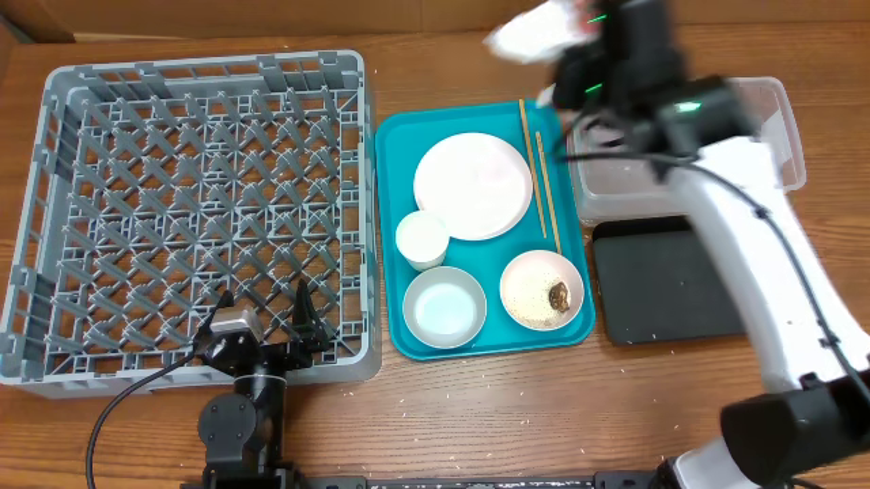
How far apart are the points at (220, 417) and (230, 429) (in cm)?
1.6
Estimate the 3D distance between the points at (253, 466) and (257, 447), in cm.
2.0
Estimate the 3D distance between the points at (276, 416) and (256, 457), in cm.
6.3
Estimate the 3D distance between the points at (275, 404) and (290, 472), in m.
0.074
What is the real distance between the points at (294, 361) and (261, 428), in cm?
11.5
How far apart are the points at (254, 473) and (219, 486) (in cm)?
4.5
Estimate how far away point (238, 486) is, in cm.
64.3
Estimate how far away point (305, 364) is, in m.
0.730
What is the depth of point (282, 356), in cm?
69.7
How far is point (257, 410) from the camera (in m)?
0.603
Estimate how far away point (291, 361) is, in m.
0.717
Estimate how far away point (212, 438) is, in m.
0.588
